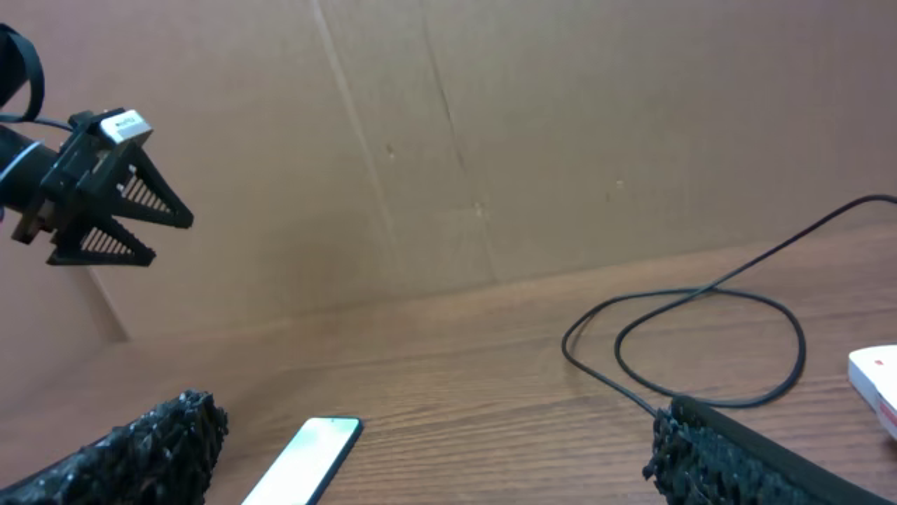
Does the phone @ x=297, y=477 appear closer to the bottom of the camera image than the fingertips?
yes
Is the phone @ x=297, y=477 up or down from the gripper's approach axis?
down
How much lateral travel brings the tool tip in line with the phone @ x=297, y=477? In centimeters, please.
left by 13.8 centimeters
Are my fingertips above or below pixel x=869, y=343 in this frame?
below
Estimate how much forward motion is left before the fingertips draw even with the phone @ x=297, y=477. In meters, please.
about 0.222 meters
